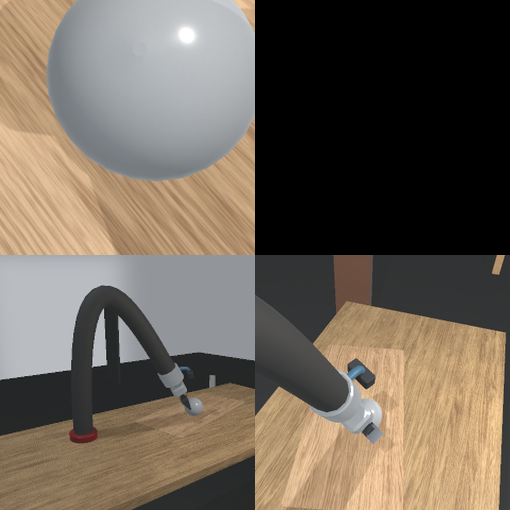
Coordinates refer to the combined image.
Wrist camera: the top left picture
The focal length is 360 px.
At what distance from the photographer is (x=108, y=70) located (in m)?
0.087

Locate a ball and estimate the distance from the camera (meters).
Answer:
[155, 74], 0.085 meters

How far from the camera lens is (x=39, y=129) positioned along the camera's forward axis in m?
0.157

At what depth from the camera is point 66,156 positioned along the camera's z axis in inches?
6.12

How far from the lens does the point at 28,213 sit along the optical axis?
157mm

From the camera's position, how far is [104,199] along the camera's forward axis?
0.502ft

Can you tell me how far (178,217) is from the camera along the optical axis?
0.149 m
